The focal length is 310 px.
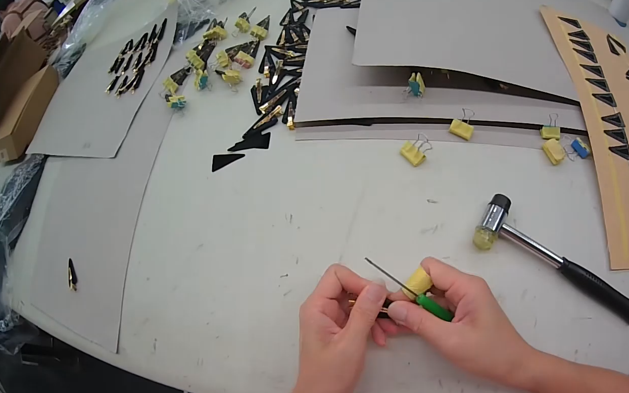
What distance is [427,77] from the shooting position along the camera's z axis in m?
0.352

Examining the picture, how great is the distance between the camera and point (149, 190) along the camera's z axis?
0.413m

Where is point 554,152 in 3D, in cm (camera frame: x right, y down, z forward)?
(27.9, -6.0, 28.6)

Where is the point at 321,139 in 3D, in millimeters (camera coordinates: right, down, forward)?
(8, -69, 376)

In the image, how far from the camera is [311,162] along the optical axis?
36.7cm

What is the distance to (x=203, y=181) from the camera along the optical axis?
1.296ft

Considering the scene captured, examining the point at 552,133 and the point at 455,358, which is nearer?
the point at 455,358

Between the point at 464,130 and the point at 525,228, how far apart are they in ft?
0.434

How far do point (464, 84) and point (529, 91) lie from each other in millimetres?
88

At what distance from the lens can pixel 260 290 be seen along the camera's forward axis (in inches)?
12.58

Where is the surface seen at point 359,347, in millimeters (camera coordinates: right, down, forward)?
(31, 112, 211)

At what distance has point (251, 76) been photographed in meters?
0.446

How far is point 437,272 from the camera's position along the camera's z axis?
22.3cm

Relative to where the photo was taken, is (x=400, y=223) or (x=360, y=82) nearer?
(x=400, y=223)

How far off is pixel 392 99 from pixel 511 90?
158 millimetres

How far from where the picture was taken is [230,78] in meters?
0.433

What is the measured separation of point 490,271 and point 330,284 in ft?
0.545

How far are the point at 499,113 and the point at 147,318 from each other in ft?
1.651

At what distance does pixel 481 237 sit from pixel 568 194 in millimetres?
143

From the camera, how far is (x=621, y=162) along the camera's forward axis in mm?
258

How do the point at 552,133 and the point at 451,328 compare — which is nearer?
the point at 451,328
